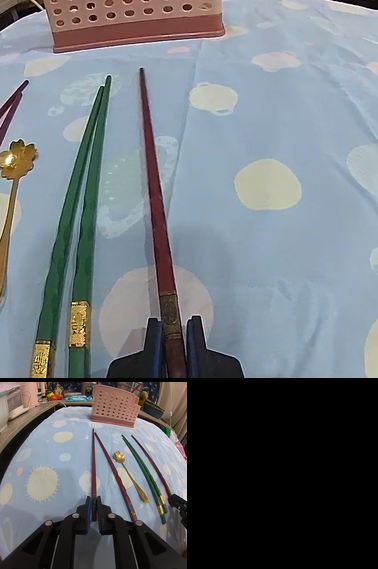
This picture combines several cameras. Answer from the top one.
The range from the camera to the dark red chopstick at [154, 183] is 17.7 centimetres.
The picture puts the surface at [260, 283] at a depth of 13.2 centimetres.
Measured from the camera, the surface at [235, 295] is 13.0 centimetres away.
